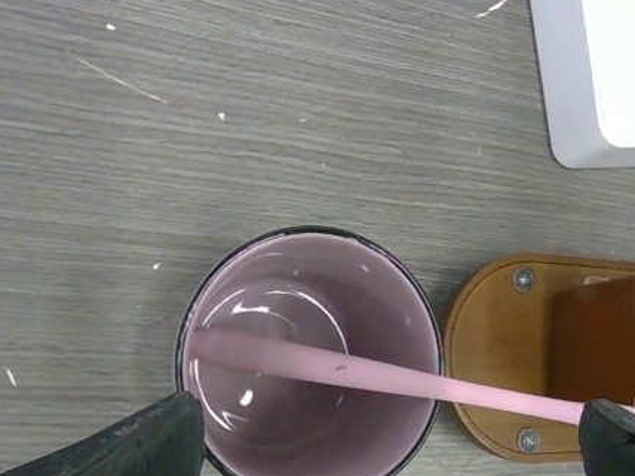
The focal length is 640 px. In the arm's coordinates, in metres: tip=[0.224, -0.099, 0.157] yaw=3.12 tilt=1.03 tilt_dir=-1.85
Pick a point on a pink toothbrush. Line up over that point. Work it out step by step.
Pink toothbrush: pixel (367, 377)
Going straight down, the gripper lands at: (271, 406)
Gap right in the picture ≈ 0.021 m
Gap up in the picture ≈ 0.010 m
Picture right, in the arm's axes = (cos(yaw), sin(yaw)) = (cos(3.12), sin(3.12)) = (-1.000, 0.022)
Picture up, in the arm's axes = (-sin(yaw), cos(yaw)) = (-0.022, -1.000)
Move = gap right × picture right + gap up × picture up = 0.021 × (-1.000, 0.022) + 0.010 × (-0.022, -1.000) = (-0.021, -0.010) m
Target = tip + move = (0.224, -0.099) + (-0.021, -0.010) = (0.203, -0.109) m
Distance to move = √((-0.021)² + (-0.010)²) = 0.023 m
Lined up before the move (within 0.02 m)? 0.023 ≥ 0.02, so no
